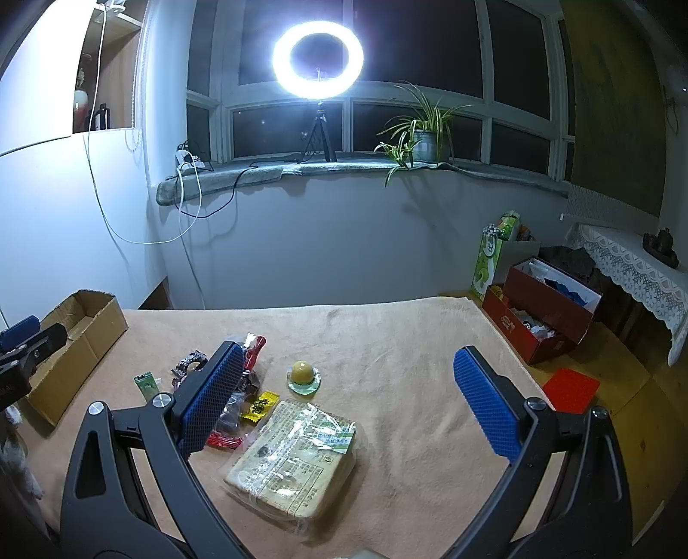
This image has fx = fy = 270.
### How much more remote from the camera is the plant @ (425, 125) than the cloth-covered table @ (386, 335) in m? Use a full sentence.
Relative to the cloth-covered table @ (386, 335), the plant @ (425, 125) is further back by 0.273 metres.

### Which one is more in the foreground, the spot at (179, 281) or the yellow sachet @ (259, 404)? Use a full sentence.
Weighing the spot at (179, 281) against the yellow sachet @ (259, 404) for camera distance, the nearer is the yellow sachet @ (259, 404).

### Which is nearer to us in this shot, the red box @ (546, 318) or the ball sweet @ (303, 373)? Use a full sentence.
Measured from the camera, the closer of the red box @ (546, 318) and the ball sweet @ (303, 373) is the ball sweet.

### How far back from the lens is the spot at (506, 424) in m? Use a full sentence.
The camera is separated from the spot at (506, 424) by 0.061 metres.

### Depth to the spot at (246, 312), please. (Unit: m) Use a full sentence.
The depth of the spot at (246, 312) is 0.405 metres.

